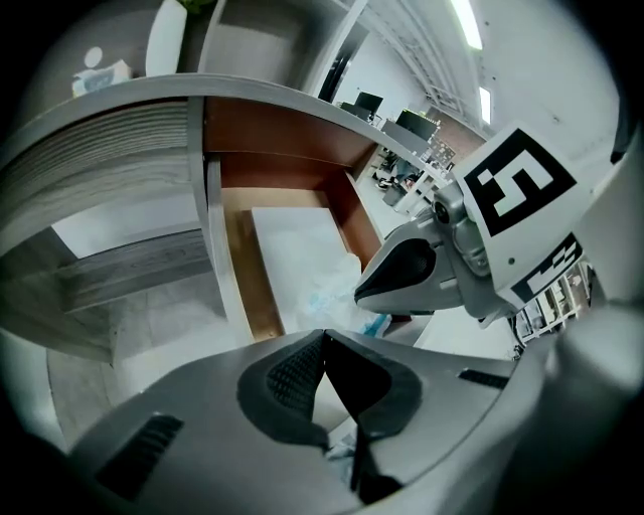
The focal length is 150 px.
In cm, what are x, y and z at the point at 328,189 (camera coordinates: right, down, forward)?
(1.1, -12.1, 25.0)

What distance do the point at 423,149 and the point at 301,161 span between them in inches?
89.76

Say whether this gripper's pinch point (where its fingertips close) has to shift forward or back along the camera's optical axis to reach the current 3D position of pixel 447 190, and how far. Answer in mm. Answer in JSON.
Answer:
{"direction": "back", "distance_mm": 24}

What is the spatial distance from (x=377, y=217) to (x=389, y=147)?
179.2 cm

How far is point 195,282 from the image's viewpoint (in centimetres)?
55.1

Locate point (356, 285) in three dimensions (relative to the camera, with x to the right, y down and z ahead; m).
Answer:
(0.039, 0.029, 0.168)

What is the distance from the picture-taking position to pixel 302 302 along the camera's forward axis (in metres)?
0.150

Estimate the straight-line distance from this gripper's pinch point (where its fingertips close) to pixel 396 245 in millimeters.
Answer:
100

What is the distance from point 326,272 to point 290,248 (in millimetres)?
50

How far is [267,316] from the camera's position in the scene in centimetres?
13.9

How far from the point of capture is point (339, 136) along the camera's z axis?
5.88 inches

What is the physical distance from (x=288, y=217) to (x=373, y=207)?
6.353ft

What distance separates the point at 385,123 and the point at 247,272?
9.148 ft

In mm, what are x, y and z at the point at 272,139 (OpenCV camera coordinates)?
(-49, -118, 123)

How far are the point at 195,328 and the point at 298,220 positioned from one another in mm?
646

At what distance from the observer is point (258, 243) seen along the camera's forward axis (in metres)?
0.155

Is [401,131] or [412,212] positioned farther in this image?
[412,212]

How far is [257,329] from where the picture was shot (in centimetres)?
13.0

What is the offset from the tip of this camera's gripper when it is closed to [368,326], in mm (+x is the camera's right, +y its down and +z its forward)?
(43, 20, 45)

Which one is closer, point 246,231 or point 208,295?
point 246,231

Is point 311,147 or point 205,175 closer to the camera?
point 205,175

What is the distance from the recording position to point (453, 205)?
80 millimetres

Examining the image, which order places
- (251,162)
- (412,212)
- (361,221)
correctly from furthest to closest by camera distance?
(412,212)
(361,221)
(251,162)

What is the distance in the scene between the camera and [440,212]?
9.3cm

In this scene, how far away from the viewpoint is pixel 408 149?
64.72 inches

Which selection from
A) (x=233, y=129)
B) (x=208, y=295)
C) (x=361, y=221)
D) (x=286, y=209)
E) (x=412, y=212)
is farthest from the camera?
(x=412, y=212)

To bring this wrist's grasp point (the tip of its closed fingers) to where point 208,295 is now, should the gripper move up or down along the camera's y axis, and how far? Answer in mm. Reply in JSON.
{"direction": "down", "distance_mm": 101}
